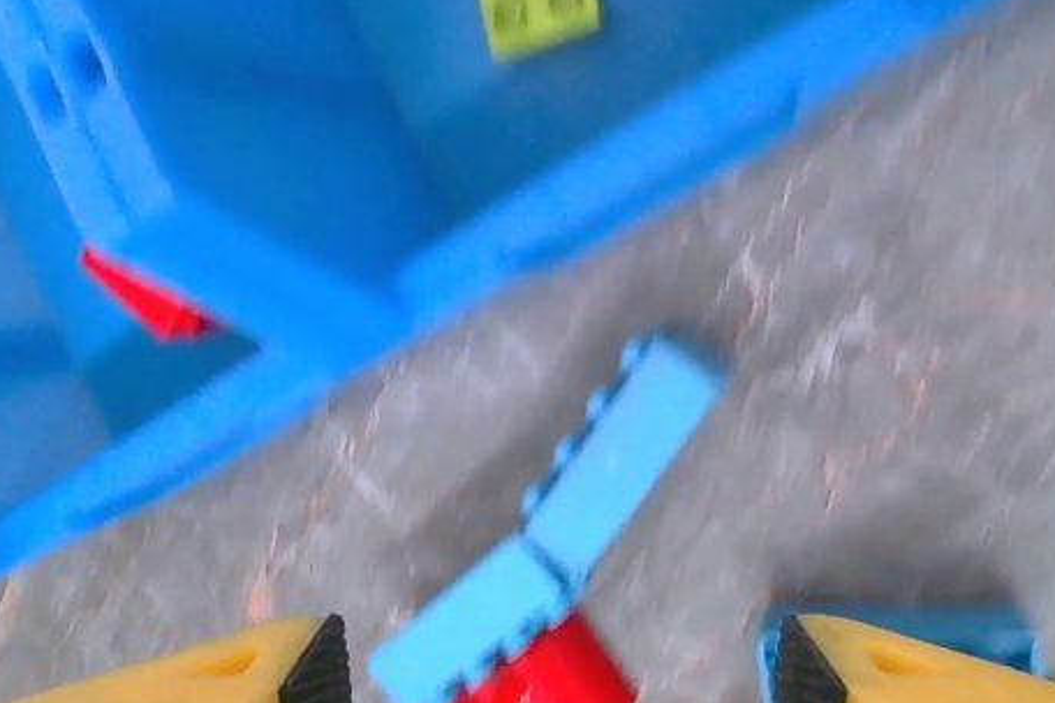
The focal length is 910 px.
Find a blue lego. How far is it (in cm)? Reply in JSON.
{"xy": [648, 415], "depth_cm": 22.1}
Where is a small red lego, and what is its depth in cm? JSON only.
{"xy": [556, 699], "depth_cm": 25.1}
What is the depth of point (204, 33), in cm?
19.8
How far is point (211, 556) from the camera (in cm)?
30.7
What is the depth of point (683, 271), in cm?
24.7
